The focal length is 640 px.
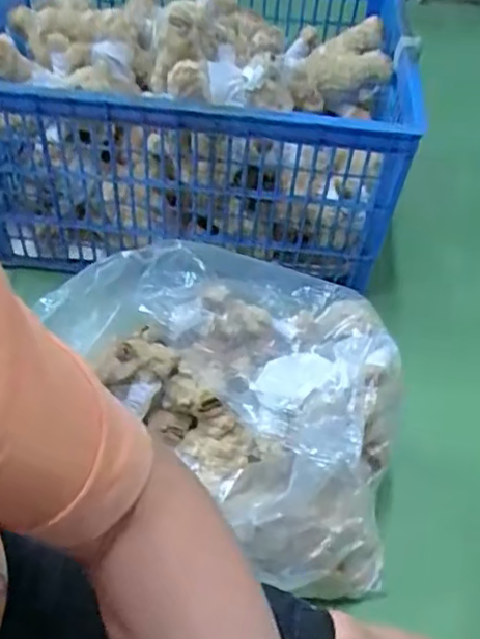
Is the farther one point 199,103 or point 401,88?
point 401,88

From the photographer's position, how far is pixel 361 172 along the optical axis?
119.1 centimetres

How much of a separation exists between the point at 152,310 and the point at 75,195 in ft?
1.38

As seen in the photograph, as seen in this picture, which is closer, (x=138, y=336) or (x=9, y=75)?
(x=138, y=336)

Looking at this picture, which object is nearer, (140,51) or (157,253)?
(157,253)

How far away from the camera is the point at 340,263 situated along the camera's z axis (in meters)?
1.28

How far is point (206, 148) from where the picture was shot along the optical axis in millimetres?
1146

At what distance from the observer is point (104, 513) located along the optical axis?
1.123 ft

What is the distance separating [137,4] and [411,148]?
0.74m

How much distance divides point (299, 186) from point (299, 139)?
0.388ft

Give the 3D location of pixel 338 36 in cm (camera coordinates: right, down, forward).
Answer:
(21.1, -60.5, 139.2)

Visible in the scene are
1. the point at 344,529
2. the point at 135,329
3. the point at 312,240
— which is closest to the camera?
the point at 344,529

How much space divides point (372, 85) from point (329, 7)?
0.875ft

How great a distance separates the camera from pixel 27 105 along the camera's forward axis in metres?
1.08

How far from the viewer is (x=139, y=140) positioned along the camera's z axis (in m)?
1.14

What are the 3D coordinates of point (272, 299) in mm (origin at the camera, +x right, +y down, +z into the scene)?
(49, -29, 972)

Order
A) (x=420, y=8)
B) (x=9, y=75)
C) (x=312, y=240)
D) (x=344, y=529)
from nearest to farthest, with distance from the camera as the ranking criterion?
(x=344, y=529)
(x=9, y=75)
(x=312, y=240)
(x=420, y=8)

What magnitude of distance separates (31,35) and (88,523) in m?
1.17

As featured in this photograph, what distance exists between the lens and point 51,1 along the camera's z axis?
4.499 ft

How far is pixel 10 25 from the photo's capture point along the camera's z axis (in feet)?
4.23

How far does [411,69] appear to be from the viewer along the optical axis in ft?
4.11

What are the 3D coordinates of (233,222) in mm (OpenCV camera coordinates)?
(-12, -191, 1266)

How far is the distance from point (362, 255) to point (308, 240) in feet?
0.37
